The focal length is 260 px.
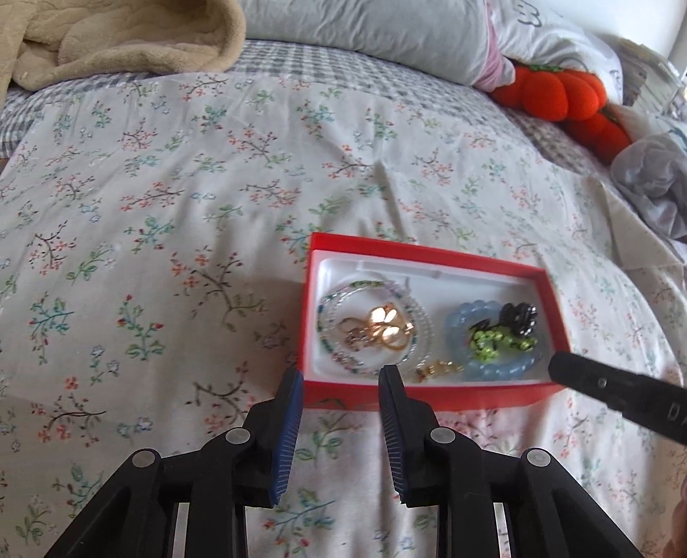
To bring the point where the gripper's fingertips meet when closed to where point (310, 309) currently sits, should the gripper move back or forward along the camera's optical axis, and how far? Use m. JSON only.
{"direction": "forward", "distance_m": 0.039}

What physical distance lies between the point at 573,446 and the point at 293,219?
12.36 inches

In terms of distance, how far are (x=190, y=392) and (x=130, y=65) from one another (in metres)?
0.483

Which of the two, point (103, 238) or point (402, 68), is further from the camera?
point (402, 68)

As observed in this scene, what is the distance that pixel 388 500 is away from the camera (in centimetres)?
16.0

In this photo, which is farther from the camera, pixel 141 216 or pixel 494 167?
pixel 494 167

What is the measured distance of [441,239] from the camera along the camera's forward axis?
279mm

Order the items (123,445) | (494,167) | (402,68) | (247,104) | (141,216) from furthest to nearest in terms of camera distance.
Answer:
(402,68), (494,167), (247,104), (141,216), (123,445)

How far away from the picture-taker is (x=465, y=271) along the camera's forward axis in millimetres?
208

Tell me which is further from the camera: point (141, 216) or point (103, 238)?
point (141, 216)

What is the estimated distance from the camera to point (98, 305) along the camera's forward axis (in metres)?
0.177

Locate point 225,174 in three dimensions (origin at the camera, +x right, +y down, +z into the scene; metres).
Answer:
(-0.121, -0.118, 0.292)

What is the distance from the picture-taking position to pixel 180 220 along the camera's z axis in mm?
235

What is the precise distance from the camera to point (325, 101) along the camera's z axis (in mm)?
345

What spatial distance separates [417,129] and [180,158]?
11.57 inches

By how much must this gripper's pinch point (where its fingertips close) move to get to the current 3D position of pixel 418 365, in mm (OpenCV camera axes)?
(43, 9, 43)

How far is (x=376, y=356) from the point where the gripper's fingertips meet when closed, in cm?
4.6

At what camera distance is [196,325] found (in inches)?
7.51

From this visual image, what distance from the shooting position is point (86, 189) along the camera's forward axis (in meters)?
0.233

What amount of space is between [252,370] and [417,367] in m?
0.100

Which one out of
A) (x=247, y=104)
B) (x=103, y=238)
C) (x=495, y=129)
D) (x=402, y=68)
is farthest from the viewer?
(x=402, y=68)

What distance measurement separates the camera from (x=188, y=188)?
260 millimetres

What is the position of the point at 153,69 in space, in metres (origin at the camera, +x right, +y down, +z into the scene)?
(-0.268, -0.308, 0.300)

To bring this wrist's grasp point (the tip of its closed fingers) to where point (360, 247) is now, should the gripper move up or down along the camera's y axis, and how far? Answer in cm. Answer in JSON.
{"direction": "up", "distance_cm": 6.1}

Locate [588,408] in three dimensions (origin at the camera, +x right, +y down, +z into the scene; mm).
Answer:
(230, 112, 215)

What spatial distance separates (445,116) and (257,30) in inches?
17.14

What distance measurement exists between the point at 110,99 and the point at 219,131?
0.198 meters
